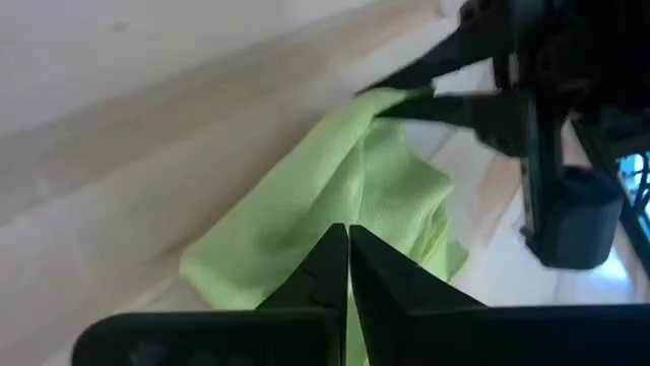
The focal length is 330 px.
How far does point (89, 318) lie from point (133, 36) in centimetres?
11.5

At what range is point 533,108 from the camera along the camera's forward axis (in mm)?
145

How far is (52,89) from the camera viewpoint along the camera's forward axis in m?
0.121

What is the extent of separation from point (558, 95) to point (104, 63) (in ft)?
0.629

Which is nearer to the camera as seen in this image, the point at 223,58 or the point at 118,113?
the point at 118,113

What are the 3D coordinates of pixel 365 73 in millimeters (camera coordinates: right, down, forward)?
(28, -76, 227)

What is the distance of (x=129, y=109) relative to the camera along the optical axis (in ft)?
0.442

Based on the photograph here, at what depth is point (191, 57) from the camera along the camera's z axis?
156 mm

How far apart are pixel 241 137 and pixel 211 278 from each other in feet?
0.221

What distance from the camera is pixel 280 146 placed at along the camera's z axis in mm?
173

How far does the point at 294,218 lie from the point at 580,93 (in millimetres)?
132

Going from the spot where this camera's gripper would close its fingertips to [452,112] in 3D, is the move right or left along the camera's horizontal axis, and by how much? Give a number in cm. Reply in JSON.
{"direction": "right", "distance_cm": 5.4}

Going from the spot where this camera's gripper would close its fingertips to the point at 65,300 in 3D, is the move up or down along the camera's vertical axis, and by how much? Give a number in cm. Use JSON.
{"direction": "down", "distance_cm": 2.0}

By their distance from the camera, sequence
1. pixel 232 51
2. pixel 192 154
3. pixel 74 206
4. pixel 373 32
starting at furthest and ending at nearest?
pixel 373 32 → pixel 232 51 → pixel 192 154 → pixel 74 206

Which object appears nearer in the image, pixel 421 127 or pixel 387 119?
pixel 387 119

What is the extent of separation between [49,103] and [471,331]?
15.1cm

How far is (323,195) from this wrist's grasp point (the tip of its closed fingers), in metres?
0.053

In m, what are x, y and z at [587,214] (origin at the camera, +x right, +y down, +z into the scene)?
(0.120, 0.014, 0.148)

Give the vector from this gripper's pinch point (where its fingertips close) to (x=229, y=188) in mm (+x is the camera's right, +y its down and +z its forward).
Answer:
(-54, -16, 42)

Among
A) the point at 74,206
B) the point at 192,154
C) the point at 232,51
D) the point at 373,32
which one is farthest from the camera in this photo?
the point at 373,32

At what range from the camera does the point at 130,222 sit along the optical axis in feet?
0.412

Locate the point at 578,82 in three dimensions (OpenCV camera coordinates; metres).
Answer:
(0.105, -0.042, 0.135)

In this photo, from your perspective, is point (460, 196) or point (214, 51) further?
point (460, 196)

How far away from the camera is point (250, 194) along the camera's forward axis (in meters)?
0.148

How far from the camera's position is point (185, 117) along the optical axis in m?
0.147

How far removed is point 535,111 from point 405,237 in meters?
0.091

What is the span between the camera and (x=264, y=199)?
14.6cm
